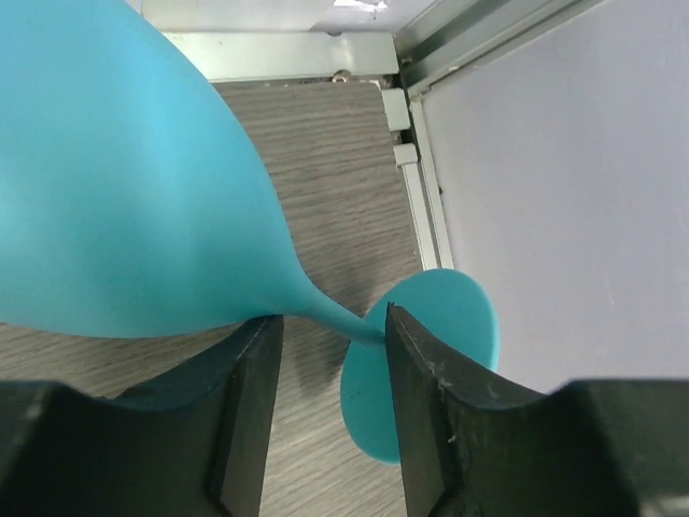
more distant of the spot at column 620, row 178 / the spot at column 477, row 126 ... spot at column 477, row 126
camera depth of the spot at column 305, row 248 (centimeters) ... 18.1
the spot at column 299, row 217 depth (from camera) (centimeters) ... 18.0
